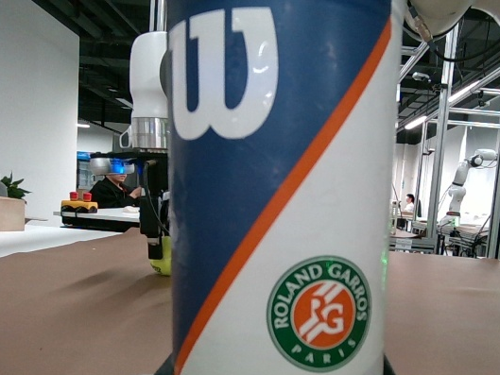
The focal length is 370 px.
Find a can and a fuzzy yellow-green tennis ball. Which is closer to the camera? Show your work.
Can: pixel (281, 84), depth ≈ 8.1 cm
Fuzzy yellow-green tennis ball: pixel (162, 264), depth ≈ 60.8 cm
Compare the depths: 8.1 < 60.8
Closer: can
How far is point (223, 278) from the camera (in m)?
0.088
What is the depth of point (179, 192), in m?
0.094
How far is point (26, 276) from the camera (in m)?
0.555
